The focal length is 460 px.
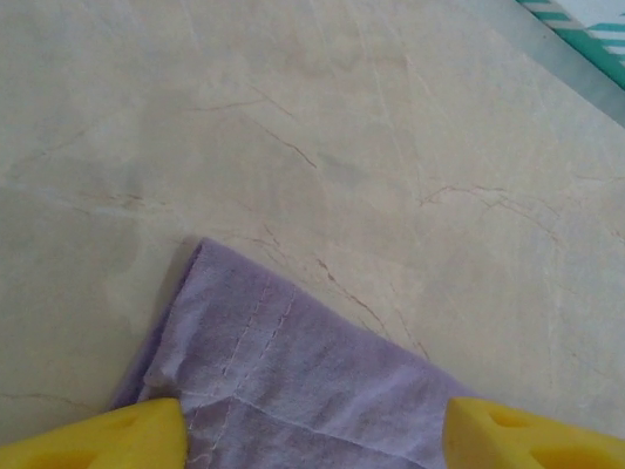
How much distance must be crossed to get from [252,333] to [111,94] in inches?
2.22

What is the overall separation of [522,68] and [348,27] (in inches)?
2.48

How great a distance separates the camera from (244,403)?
0.101m

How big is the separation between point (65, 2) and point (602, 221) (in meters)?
0.174

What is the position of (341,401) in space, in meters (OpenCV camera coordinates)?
(0.007, 0.042, 0.114)

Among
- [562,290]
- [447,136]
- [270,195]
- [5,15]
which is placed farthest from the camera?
[562,290]

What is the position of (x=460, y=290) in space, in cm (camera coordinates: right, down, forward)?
(4.2, 1.6, 13.2)

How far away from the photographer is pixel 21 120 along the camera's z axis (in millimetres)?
80

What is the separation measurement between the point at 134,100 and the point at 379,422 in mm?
97

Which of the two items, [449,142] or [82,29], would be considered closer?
[82,29]

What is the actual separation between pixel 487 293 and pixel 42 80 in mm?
123

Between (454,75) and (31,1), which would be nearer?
(31,1)

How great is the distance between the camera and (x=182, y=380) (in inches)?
3.72

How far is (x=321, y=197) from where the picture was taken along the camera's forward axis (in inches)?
4.32

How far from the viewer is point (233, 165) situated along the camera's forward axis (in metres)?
0.099

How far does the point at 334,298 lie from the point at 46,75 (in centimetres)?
7.5

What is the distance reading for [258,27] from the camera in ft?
0.332

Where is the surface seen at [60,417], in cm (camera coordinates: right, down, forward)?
(-4.7, 3.4, 8.4)

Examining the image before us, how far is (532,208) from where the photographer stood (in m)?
0.146

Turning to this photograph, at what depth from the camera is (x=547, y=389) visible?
0.153 meters

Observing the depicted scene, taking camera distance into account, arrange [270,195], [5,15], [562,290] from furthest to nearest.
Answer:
[562,290]
[270,195]
[5,15]

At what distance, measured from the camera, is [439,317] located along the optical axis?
5.05 inches

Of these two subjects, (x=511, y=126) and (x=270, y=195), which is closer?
(x=270, y=195)
